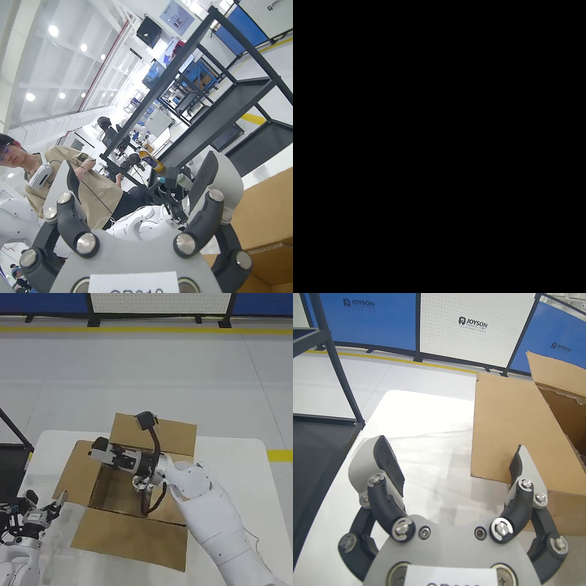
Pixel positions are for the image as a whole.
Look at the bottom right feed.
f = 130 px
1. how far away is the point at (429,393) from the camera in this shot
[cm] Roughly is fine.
It's about 159 cm away.
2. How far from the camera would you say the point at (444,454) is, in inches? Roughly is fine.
It's roughly 12 in from the lens.
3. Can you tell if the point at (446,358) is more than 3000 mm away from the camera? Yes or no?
no
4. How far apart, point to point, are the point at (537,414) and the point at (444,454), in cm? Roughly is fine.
I'd say 20 cm.
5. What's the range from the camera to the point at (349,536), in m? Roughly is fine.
Approximately 0.07 m.
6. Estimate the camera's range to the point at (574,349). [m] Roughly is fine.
About 1.78 m.
